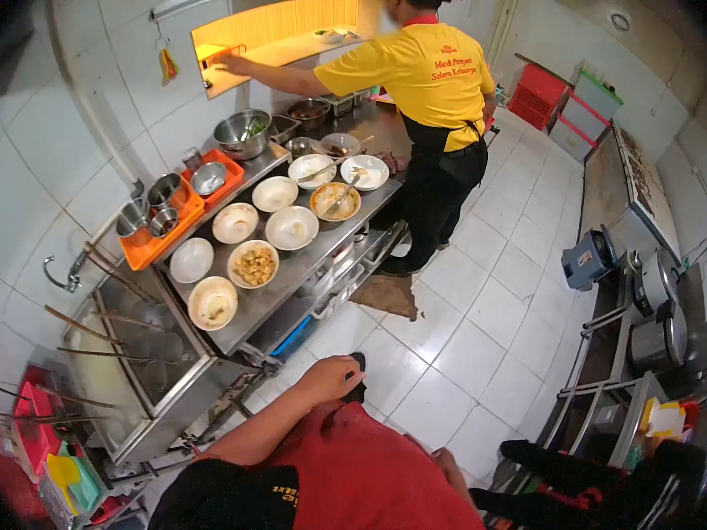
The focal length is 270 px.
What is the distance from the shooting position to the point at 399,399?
4.665ft

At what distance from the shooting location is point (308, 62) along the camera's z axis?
101.1 cm

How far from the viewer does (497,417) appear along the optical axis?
136.6 centimetres

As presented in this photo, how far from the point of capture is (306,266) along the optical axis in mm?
835

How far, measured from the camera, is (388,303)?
1661 millimetres

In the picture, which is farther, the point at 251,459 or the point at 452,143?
the point at 452,143

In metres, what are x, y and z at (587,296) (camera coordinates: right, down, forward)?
(2.136, 0.288, 1.786)

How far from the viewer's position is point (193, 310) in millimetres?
680

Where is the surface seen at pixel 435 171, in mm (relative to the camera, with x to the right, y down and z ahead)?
(307, -352, 951)

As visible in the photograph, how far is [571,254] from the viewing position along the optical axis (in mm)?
1748

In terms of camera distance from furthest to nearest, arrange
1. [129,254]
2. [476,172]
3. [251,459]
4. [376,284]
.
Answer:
[376,284], [476,172], [129,254], [251,459]

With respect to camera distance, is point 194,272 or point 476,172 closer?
point 194,272

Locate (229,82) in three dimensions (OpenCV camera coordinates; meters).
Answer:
(-0.510, -0.751, 0.850)

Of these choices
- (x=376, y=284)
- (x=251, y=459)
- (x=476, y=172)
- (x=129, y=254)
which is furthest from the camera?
(x=376, y=284)

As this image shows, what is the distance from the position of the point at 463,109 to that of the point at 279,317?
987mm

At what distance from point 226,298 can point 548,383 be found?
82.91 inches

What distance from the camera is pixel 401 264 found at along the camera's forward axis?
5.417 feet

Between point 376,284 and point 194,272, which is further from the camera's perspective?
point 376,284

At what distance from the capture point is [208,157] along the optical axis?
34.43 inches

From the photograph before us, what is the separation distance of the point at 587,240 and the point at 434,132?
6.169ft

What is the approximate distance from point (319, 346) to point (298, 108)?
4.135 ft

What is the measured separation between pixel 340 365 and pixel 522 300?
178.2cm

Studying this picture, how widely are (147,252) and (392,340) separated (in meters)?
1.352
